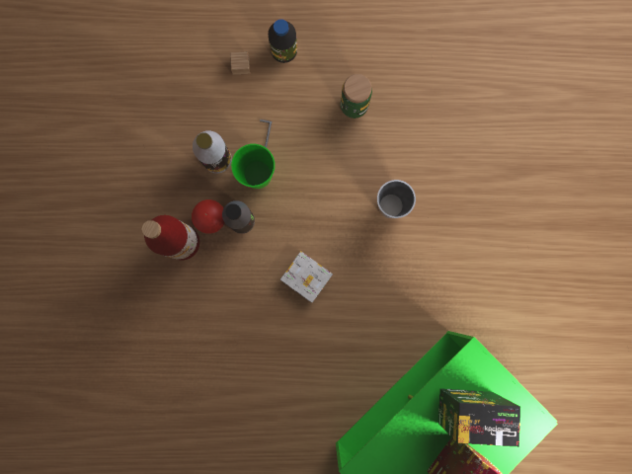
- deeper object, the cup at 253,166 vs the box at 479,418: The cup
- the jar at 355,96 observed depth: 4.8 ft
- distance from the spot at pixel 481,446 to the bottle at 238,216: 2.0 ft
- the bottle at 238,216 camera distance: 4.6 ft
